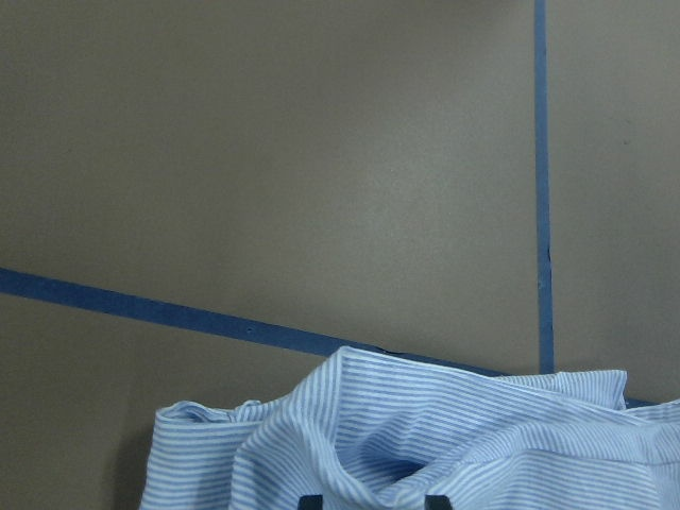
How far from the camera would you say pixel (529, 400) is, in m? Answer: 0.241 m
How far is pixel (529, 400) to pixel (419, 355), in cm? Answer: 5.7 cm
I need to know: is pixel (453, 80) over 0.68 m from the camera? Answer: no
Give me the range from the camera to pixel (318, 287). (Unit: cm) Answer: 24.6 cm
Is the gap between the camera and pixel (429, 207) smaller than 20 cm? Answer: no
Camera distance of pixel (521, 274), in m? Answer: 0.289 m
